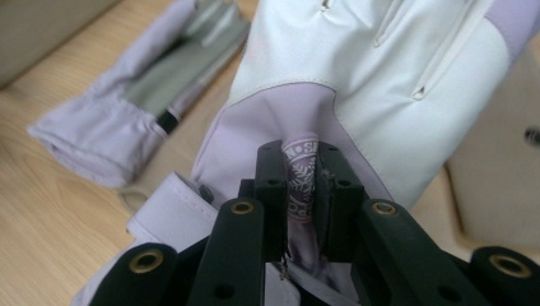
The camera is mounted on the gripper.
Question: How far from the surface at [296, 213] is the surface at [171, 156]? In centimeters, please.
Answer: Approximately 17.5 cm

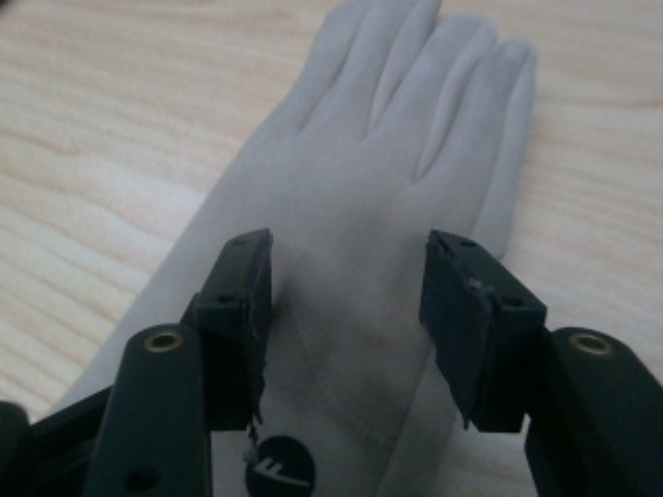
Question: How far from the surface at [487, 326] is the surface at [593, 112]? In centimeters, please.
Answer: Approximately 12.8 cm

